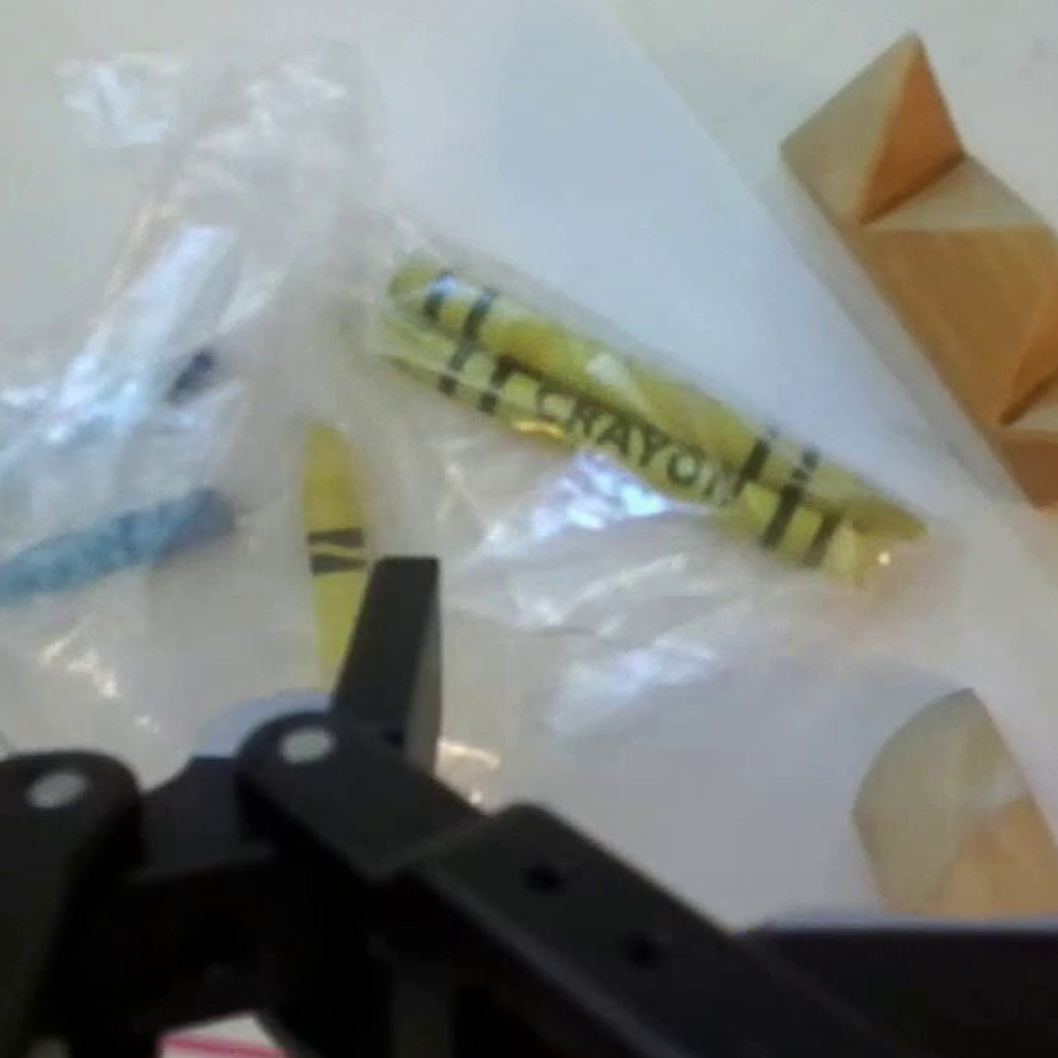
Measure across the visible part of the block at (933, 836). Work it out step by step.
Physical span: about 2.5 cm
Edge pixels: (870, 863), (1030, 796)
Span in pixels = sqrt((1030 - 870)^2 + (863 - 796)^2) = 173 px
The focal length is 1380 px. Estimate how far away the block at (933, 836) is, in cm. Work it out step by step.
Depth = focal length * physical span / span in pixels = 1380 * 2.5 / 173 = 19.9 cm
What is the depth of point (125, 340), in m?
0.22
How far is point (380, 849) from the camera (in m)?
0.10
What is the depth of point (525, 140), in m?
0.20
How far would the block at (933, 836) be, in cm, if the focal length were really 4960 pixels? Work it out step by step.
Depth = focal length * physical span / span in pixels = 4960 * 2.5 / 173 = 71.7 cm
